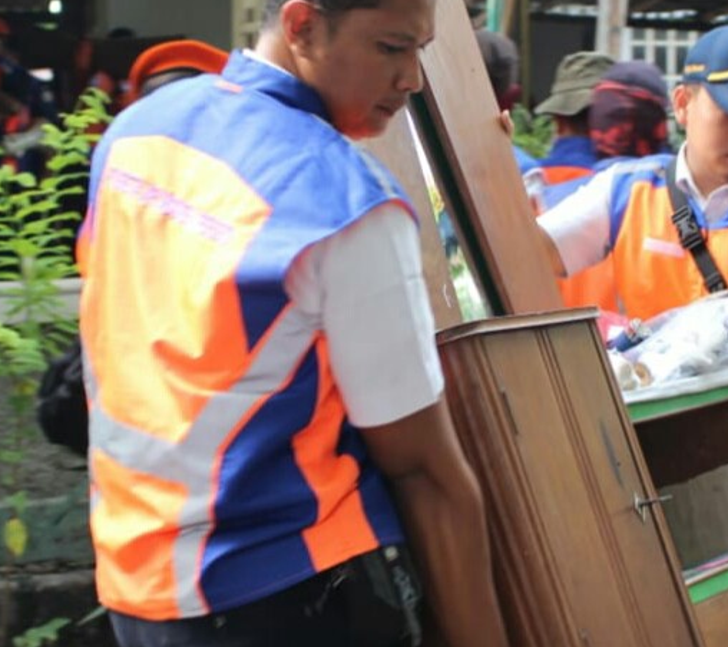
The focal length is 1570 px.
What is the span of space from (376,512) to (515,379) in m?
0.27

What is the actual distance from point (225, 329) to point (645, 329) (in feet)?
4.14

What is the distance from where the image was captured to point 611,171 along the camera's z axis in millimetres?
3566

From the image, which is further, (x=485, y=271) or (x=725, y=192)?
(x=725, y=192)

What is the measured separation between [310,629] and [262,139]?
0.63 meters

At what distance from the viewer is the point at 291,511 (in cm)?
199

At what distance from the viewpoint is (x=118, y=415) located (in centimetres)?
211

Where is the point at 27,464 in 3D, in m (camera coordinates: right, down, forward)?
(-1.04, 0.43, 4.96)

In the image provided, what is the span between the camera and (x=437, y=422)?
1973 mm

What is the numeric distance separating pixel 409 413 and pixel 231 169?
39 centimetres

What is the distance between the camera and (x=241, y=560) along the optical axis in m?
1.99

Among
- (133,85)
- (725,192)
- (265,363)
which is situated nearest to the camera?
(265,363)

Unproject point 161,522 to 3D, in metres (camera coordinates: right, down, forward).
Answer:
(-0.26, 0.25, 2.03)

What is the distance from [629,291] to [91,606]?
7.40 ft

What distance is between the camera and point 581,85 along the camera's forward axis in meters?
5.20

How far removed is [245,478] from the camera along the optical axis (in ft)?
6.47

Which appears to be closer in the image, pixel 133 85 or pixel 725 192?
pixel 725 192

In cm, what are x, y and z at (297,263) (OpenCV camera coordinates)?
(-8, -7, 192)

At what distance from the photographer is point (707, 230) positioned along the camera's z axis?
11.2 ft

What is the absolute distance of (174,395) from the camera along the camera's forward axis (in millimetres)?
2006

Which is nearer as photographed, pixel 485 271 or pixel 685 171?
pixel 485 271

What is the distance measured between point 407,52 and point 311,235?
0.37 m

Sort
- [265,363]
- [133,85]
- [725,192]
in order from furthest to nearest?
[133,85] > [725,192] > [265,363]
